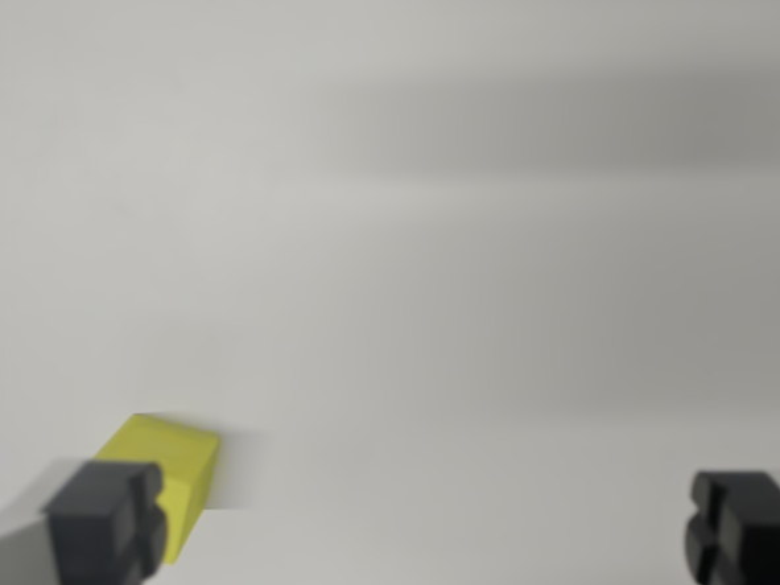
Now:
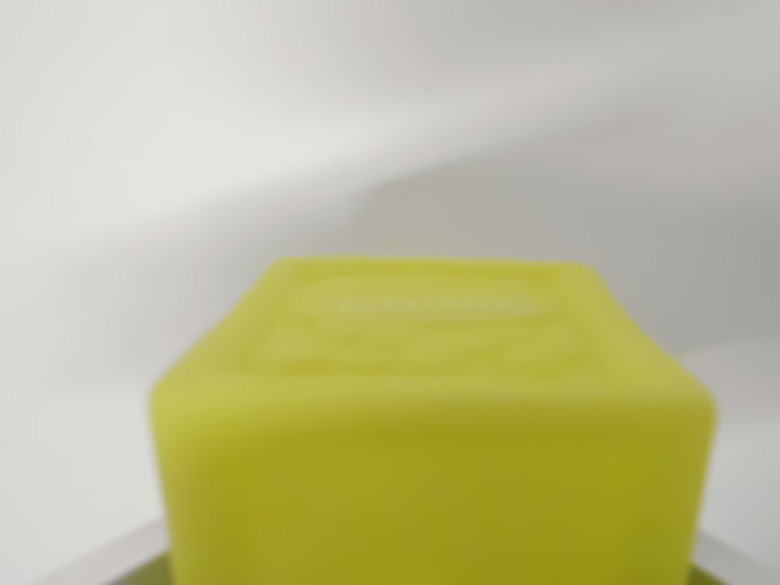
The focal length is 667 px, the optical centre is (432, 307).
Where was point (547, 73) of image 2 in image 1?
[232, 392]
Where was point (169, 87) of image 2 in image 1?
[82, 360]
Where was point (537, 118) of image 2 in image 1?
[226, 406]
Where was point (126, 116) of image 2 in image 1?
[61, 366]
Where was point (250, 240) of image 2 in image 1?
[100, 421]
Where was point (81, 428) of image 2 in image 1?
[8, 475]
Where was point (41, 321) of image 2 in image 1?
[4, 429]
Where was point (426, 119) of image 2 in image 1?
[182, 396]
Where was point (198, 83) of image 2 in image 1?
[94, 362]
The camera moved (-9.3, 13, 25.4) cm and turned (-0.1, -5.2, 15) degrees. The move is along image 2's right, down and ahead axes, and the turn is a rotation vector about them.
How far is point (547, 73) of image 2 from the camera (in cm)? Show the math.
Same point in image 1: (232, 392)
Lens distortion: small
Corrected for the turn = (232, 392) rotated by (0.1, 5.2, -15) degrees = (324, 429)
Shift in y = 429 - 73 = 356 px
Pixels from centre = 429 - 307 = 122 px
Depth = (focal length * move down - pixels from centre * move ahead) / shift = (667 * 13 - 122 * 25.4) / 356 = (8671 - 3098.8) / 356 = 5572.2 / 356 = 15.7 cm
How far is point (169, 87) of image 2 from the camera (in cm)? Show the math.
Same point in image 1: (82, 360)
Lens distortion: small
Corrected for the turn = (82, 360) rotated by (0.1, 5.2, -15) degrees = (179, 434)
Shift in y = 434 - 87 = 347 px
Pixels from centre = 434 - 307 = 127 px
Depth = (focal length * move down - pixels from centre * move ahead) / shift = (667 * 13 - 127 * 25.4) / 347 = (8671 - 3225.8) / 347 = 5445.2 / 347 = 15.7 cm
